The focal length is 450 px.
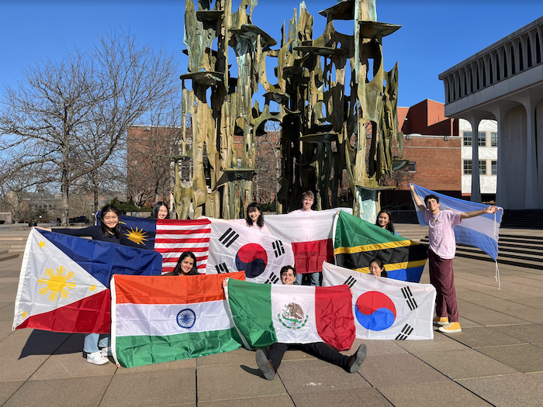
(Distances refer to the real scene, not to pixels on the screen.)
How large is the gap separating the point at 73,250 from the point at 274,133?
146ft

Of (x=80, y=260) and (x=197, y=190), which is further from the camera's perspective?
(x=197, y=190)

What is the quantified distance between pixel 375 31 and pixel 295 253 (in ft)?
26.5

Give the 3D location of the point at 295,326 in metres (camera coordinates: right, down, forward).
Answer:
(0.29, 1.45, 5.28)

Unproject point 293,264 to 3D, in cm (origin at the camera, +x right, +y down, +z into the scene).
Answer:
(36, 99, 727)

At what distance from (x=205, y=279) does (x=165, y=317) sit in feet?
2.03

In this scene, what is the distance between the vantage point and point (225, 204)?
14.8 meters

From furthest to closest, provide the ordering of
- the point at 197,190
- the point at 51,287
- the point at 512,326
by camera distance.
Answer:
1. the point at 197,190
2. the point at 512,326
3. the point at 51,287

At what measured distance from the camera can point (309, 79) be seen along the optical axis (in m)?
16.6

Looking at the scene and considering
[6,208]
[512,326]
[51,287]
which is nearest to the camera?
[51,287]

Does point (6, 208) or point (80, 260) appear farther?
point (6, 208)

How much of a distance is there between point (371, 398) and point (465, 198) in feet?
187

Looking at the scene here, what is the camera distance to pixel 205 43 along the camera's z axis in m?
14.8

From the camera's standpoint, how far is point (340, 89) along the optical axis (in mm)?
14523

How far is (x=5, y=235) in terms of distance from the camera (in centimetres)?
1923

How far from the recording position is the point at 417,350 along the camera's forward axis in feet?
17.6

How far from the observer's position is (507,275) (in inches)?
465

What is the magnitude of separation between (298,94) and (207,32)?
4194 mm

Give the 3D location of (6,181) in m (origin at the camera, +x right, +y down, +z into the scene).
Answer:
(-13.28, -1.09, 22.48)

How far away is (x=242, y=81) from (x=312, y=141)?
3056mm

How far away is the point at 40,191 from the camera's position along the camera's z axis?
2294 centimetres

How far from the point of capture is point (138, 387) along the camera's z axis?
13.9 feet

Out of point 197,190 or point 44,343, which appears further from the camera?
point 197,190
